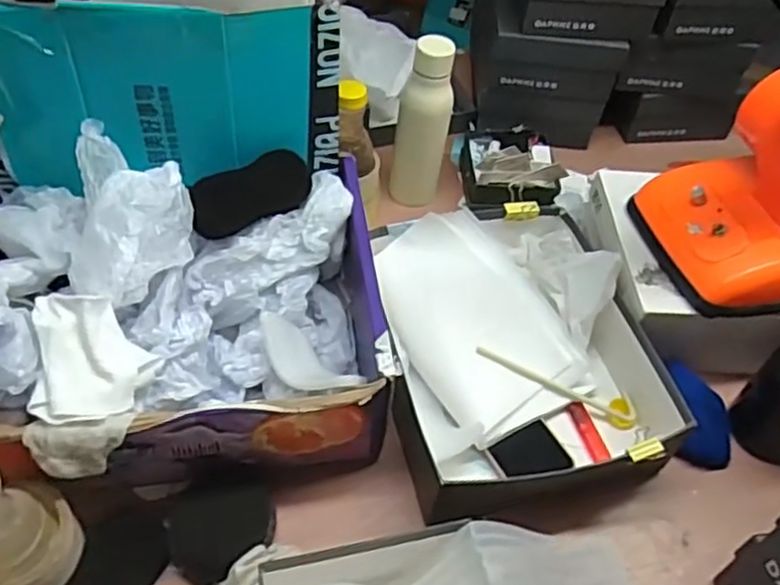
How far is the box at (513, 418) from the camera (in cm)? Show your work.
Opposite edges: (429, 214), (492, 513)
True span ~ 32.7 cm
Span in the image = sqrt((492 - 429)**2 + (513 - 214)**2) = 306 px
Focal length ~ 710 px
Distance from the camera = focal length * true span / span in the image = 710 * 32.7 / 306 = 75.9 cm
